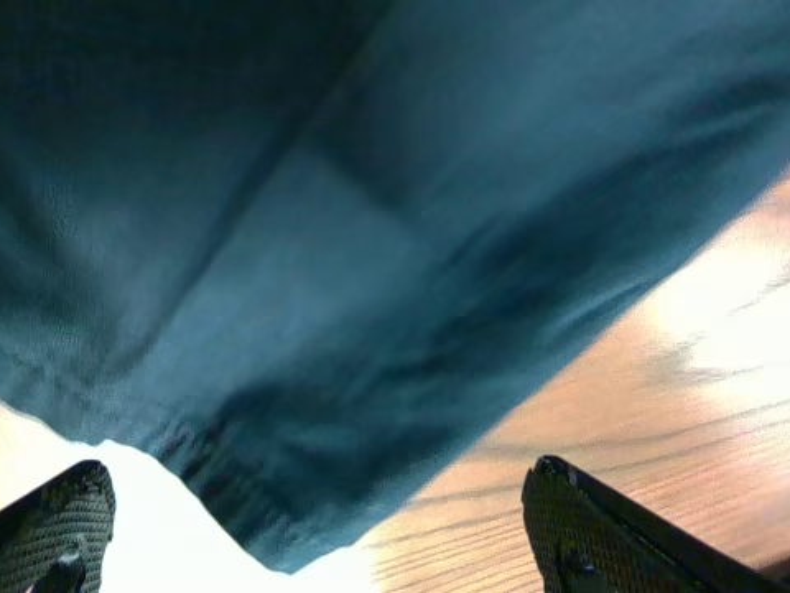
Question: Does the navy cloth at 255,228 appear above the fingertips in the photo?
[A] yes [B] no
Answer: A

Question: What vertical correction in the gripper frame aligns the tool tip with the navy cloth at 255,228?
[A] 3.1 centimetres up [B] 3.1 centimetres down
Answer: A

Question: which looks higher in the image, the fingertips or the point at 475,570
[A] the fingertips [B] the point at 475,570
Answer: A

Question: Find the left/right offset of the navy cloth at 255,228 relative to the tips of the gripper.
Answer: 1.4 centimetres to the left

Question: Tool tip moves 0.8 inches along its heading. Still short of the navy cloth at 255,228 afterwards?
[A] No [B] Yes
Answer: B

